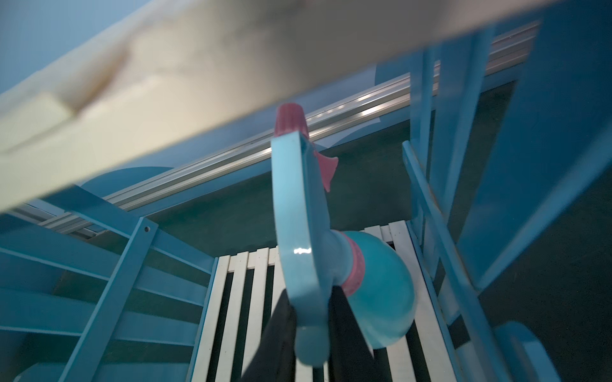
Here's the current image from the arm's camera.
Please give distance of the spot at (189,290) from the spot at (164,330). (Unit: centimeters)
4.8
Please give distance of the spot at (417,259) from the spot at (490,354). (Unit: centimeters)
16.0
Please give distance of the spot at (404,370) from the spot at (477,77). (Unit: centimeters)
8.7
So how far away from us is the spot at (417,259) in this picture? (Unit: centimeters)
24.4
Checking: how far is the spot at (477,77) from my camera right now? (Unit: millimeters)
70
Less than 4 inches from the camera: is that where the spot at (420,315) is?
No
